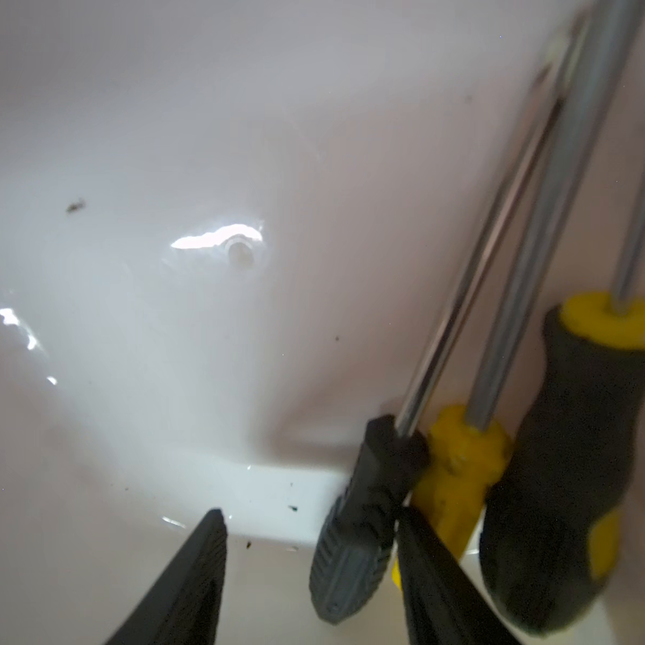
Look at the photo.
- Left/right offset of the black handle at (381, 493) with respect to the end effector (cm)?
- To line the gripper up with the black handle at (381, 493), it needs to move 1.5 centimeters to the right.
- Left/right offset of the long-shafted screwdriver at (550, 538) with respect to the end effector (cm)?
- To line the gripper up with the long-shafted screwdriver at (550, 538), it needs to move 5.1 centimeters to the right.
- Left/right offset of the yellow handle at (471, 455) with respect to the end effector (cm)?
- To line the gripper up with the yellow handle at (471, 455), it needs to move 3.6 centimeters to the right.
